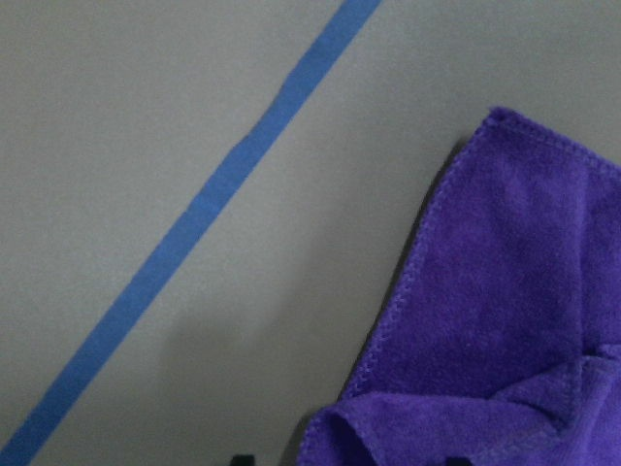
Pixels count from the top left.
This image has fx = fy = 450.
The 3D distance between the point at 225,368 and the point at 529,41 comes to 162 millimetres.
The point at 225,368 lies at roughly 160 millimetres from the camera.
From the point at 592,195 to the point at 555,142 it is 26 millimetres.
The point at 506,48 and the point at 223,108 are 105 millimetres apart.
